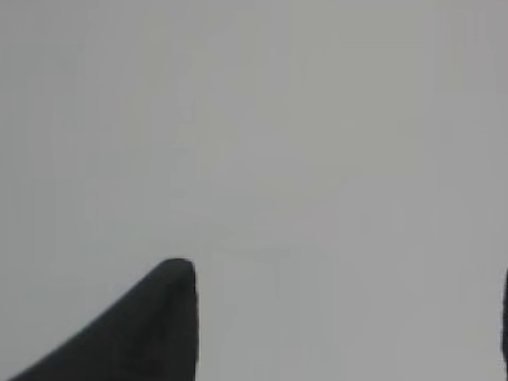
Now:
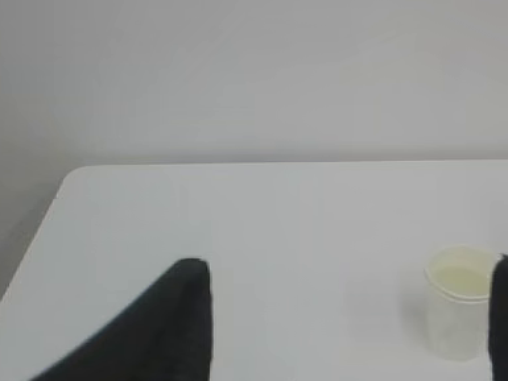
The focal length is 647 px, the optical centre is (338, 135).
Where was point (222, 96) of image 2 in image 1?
out of view
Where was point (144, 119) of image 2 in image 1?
out of view
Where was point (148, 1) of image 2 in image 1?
out of view
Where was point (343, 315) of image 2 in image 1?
out of view
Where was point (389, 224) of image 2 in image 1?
out of view
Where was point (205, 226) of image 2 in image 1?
out of view
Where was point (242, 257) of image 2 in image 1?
out of view
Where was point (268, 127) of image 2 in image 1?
out of view
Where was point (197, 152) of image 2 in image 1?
out of view
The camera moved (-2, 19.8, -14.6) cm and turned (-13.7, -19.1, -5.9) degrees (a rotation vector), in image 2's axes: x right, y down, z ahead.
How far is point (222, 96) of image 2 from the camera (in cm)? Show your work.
Same point in image 1: out of view, so can't triangulate
Estimated depth ≈ 84.3 cm
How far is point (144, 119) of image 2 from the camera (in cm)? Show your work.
Same point in image 1: out of view, so can't triangulate
Estimated depth ≈ 85.4 cm
